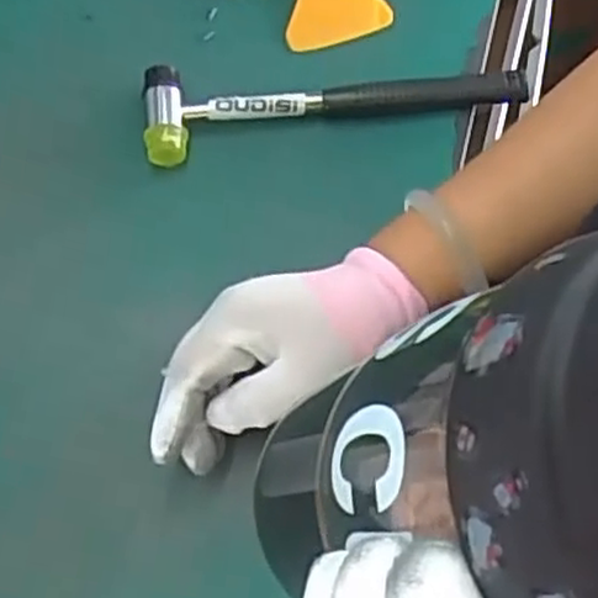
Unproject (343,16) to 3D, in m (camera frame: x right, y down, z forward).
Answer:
(0.030, -0.189, 0.575)

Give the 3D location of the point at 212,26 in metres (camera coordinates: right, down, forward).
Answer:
(-0.058, -0.182, 0.577)

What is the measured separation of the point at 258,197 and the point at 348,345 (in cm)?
17.6

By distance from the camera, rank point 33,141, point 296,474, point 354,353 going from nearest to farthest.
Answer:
point 296,474 → point 354,353 → point 33,141

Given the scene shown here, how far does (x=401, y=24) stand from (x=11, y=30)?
260mm

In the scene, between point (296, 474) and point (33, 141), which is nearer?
point (296, 474)

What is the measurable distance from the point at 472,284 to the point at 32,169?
289 millimetres

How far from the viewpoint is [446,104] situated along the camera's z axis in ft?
1.811

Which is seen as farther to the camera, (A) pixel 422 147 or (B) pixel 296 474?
(A) pixel 422 147

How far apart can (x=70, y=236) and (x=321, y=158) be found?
0.166 m

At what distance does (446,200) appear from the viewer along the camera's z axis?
45.4 centimetres

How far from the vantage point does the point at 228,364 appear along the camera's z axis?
43.4 cm

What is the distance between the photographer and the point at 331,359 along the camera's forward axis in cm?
43.0

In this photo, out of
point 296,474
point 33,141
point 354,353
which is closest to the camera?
point 296,474

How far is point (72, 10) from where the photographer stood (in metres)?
0.587

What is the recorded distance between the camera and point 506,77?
53.8 centimetres

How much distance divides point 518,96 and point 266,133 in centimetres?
16.2

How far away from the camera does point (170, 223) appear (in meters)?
0.568

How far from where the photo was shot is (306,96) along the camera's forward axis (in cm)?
54.1

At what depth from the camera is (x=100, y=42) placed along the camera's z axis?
57.0 centimetres

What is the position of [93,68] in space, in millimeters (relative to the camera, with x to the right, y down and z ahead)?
(-133, -149, 562)

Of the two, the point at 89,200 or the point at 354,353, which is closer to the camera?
the point at 354,353
